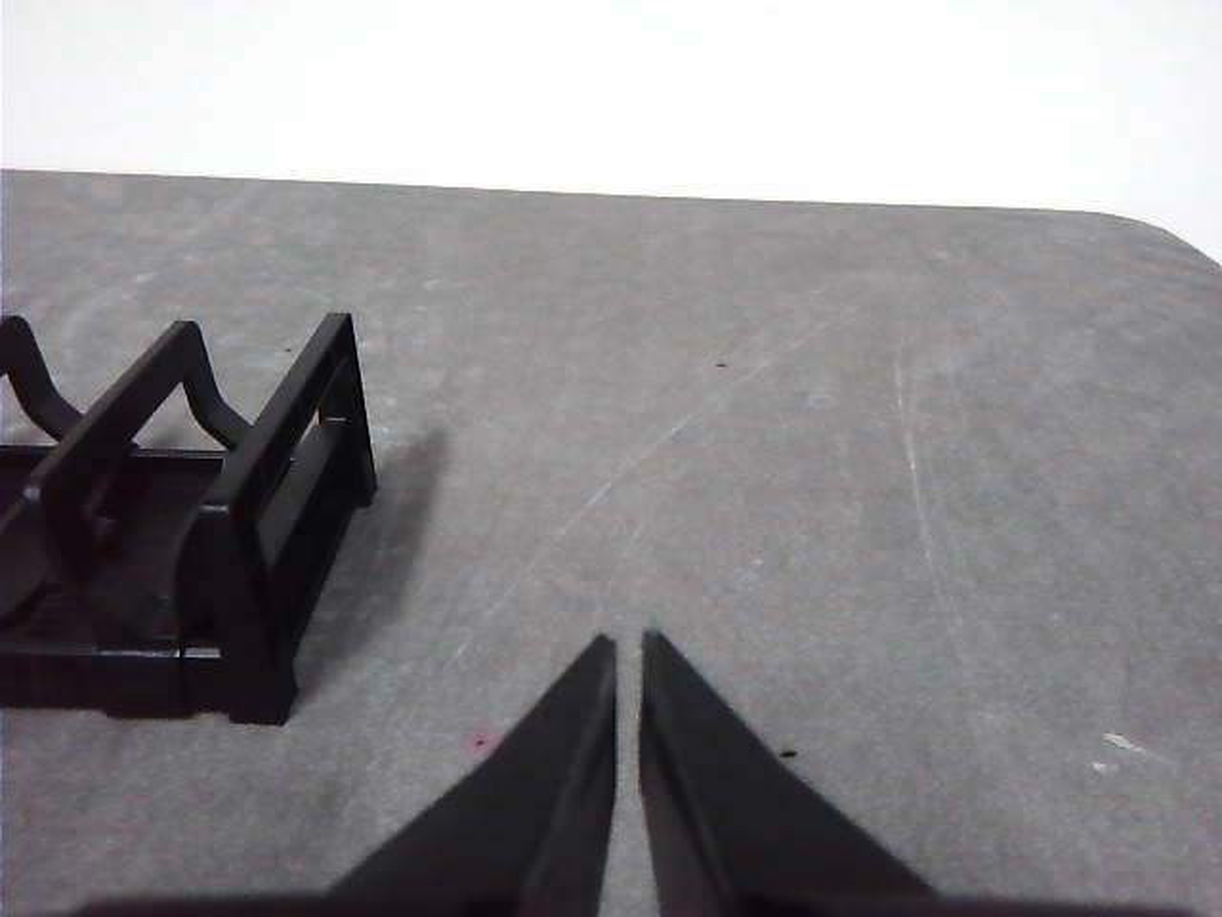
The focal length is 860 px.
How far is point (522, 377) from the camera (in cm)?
43.6
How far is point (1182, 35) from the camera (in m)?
0.63
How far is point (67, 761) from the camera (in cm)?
23.9
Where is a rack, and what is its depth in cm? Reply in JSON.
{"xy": [210, 547], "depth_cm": 21.8}
